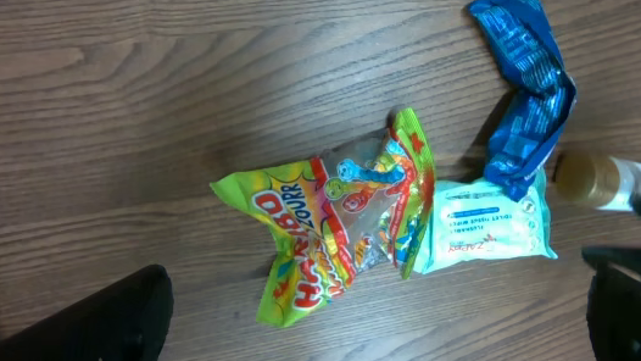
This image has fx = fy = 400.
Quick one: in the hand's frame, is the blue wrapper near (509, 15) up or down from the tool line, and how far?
up: 2.9 cm

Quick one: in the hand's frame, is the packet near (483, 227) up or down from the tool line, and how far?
down: 13.3 cm

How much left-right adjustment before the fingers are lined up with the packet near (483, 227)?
right: 9.1 cm

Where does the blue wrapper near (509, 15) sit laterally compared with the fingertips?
right: 10.8 cm

